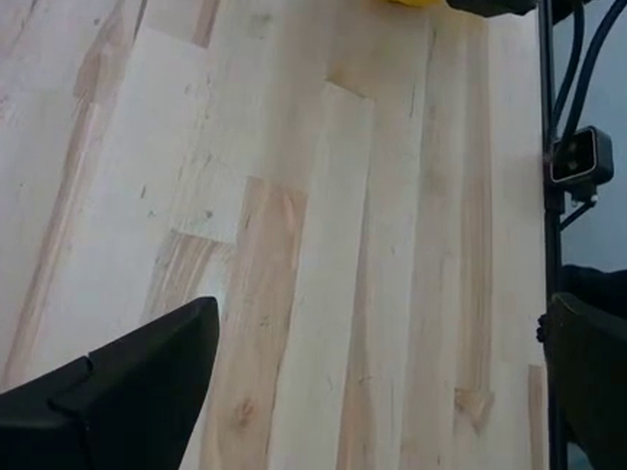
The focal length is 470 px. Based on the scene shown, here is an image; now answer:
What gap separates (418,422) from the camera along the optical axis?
1.055 ft

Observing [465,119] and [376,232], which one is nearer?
[376,232]

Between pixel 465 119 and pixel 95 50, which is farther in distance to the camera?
pixel 465 119

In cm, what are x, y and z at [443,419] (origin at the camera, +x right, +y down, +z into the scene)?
(9.3, 13.2, 33.0)

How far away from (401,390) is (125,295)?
7.45 inches

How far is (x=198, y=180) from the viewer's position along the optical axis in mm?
297

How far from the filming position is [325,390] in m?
0.300

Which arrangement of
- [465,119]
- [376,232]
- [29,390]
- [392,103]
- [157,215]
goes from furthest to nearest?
[465,119]
[392,103]
[376,232]
[157,215]
[29,390]

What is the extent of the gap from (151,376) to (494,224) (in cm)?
36.5

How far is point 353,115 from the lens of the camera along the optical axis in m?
0.359

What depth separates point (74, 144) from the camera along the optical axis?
272 mm

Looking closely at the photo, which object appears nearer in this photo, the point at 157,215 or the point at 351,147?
the point at 157,215

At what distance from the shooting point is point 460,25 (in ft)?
1.424

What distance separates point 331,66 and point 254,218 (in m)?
0.141

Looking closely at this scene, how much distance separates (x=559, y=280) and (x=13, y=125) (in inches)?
16.69

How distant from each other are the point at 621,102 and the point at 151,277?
2514mm

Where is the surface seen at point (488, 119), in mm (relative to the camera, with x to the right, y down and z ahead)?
(160, -105, 420)

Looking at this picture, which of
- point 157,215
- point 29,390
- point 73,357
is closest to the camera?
point 29,390

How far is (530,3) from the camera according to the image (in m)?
0.300

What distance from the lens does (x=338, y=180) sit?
340 mm

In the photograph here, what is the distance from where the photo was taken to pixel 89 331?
0.254 m

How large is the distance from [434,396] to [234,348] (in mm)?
150

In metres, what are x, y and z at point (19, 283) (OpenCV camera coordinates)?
(-0.150, 0.025, 0.247)
